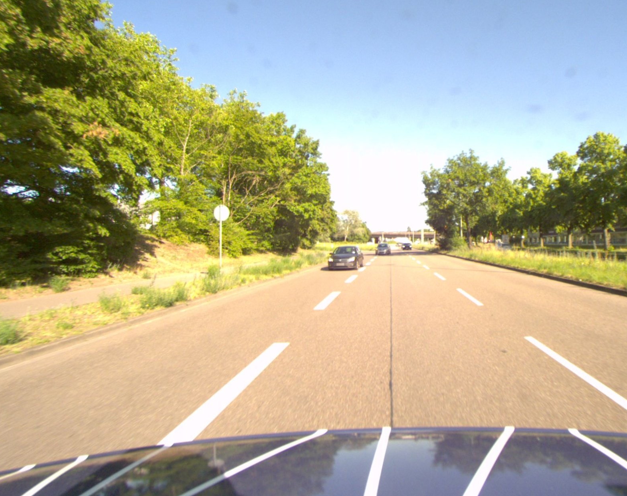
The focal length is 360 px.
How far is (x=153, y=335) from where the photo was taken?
25.7 feet

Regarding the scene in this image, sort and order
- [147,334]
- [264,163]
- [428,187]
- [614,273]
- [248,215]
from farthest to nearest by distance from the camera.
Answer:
[428,187], [264,163], [248,215], [614,273], [147,334]

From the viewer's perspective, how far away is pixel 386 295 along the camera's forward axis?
36.4 ft

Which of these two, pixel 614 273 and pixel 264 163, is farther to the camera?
pixel 264 163

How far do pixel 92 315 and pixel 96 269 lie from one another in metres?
5.98

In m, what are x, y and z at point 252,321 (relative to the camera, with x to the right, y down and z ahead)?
(-1.22, 1.62, 8.44)

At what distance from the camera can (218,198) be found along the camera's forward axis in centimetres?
2799

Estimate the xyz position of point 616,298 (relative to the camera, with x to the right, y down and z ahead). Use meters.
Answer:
(7.87, 1.34, 8.08)

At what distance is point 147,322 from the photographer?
856 cm

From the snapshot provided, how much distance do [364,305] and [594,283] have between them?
6.91 m

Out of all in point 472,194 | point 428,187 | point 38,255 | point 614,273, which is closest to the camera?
point 614,273

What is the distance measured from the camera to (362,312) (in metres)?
8.70

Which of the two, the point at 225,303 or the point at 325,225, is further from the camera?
the point at 325,225

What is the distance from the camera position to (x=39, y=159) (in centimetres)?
1078

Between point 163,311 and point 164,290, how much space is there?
152 inches

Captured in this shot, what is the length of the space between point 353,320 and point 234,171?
22.1m

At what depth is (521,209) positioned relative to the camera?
65282 millimetres

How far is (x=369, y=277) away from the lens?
16.9 m

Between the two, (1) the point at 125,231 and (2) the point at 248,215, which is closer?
(1) the point at 125,231

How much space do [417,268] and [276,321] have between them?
1536 centimetres

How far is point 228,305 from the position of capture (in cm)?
1097

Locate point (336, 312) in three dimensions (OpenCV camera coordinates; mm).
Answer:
(640, 1579, 8939)

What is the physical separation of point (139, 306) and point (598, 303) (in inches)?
436
